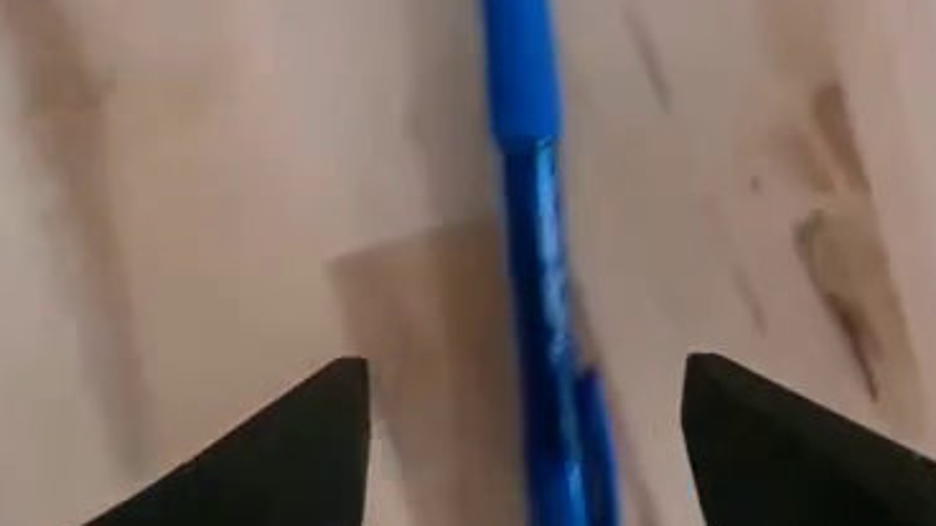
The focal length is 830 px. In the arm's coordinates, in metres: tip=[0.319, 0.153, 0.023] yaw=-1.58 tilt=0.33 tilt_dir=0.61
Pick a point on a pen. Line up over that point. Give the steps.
Pen: pixel (563, 435)
Spot straight below the gripper: (553, 346)
Error right in the image ≈ 0.001 m
Error up in the image ≈ -0.015 m
Image right, in the arm's axes = (cos(yaw), sin(yaw)) = (cos(-1.58), sin(-1.58)) = (-0.009, -1.000)
Image up, in the arm's axes = (-sin(yaw), cos(yaw)) = (1.000, -0.009)
Move = error right × image right + error up × image up = 0.001 × (-0.009, -1.000) + (-0.015) × (1.000, -0.009) = (-0.015, -0.001) m
Target = tip + move = (0.319, 0.153) + (-0.015, -0.001) = (0.304, 0.152) m
Length of the move = √((-0.015)² + (-0.001)²) = 0.015 m
Lined up before moving (within 0.02 m)? 0.015 < 0.02, so yes
